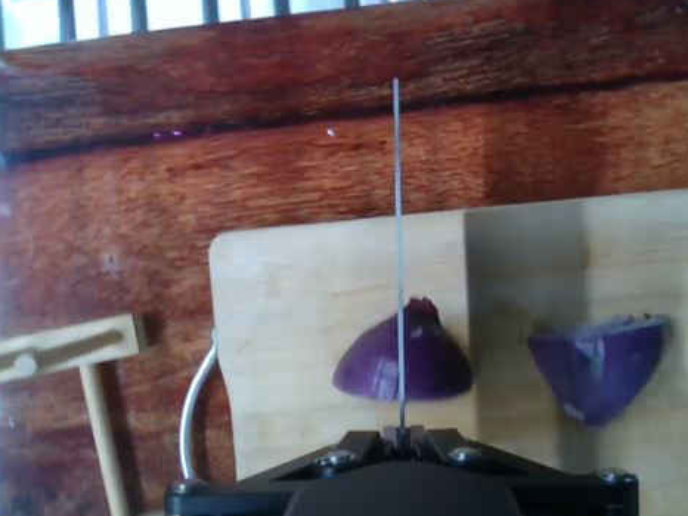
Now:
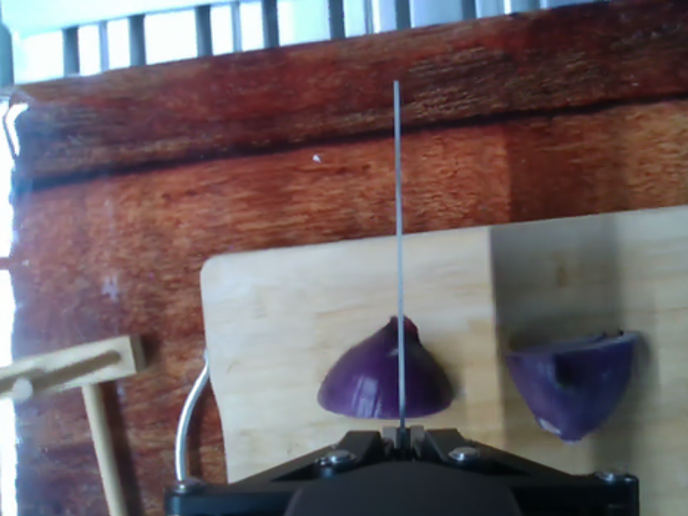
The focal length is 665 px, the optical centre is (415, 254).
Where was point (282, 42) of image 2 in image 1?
[294, 9]
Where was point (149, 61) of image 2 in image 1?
[152, 27]
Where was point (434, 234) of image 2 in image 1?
[453, 213]
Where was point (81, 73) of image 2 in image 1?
[78, 38]
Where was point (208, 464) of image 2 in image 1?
[214, 449]
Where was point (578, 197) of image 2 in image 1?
[601, 176]
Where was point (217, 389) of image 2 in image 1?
[226, 370]
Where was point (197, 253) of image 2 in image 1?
[203, 230]
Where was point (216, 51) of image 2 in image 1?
[223, 17]
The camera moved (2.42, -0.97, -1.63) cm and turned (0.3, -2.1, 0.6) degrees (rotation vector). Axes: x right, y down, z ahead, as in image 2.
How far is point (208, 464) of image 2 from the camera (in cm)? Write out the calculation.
In image 1: (214, 449)
Lens distortion: small
Corrected for the turn = (214, 449) rotated by (-0.3, 2.1, -0.6) degrees = (242, 453)
Disparity in x = 242 - 208 = 34 px
Pixels from centre = 242 - 415 = -173 px
Depth = (focal length * move right - pixels from centre * move ahead) / disparity = (665 * 2.42 - (-173) * (-1.63)) / 34 = (1609.3 - 281.99) / 34 = 1327.31 / 34 = 39.0 cm
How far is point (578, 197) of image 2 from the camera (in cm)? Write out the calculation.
In image 1: (601, 176)
Lens distortion: small
Corrected for the turn = (601, 176) rotated by (-0.3, 2.1, -0.6) degrees = (627, 177)
Disparity in x = 627 - 578 = 49 px
Pixels from centre = 627 - 415 = 212 px
Depth = (focal length * move right - pixels from centre * move ahead) / disparity = (665 * 2.42 - 212 * (-1.63)) / 49 = (1609.3 - (-345.56)) / 49 = 1954.86 / 49 = 39.9 cm
